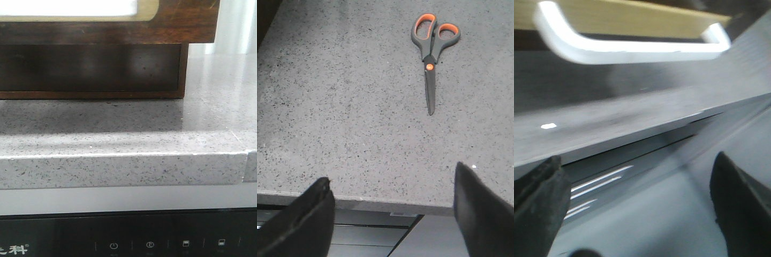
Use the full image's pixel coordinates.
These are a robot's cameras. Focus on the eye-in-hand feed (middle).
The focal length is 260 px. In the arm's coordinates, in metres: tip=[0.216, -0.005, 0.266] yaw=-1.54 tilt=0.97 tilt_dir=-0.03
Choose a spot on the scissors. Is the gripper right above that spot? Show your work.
Scissors: at (431, 53)
Where the gripper would land: (381, 254)
Error right in the image ~ 0.071 m
Error up in the image ~ 0.272 m
Image right, in the arm's axes = (cos(yaw), sin(yaw)) = (cos(-1.54), sin(-1.54)) = (0.031, -1.000)
Image up, in the arm's axes = (-sin(yaw), cos(yaw)) = (1.000, 0.031)
Move = error right * image right + error up * image up = 0.071 * (0.031, -1.000) + 0.272 * (1.000, 0.031) = (0.274, -0.063) m
New position = tip + move = (0.216, -0.005) + (0.274, -0.063) = (0.490, -0.068) m
Distance to move = sqrt(0.274**2 + (-0.063)**2) = 0.281 m
Lined up (within 0.02 m)? 0.281 >= 0.02, so no
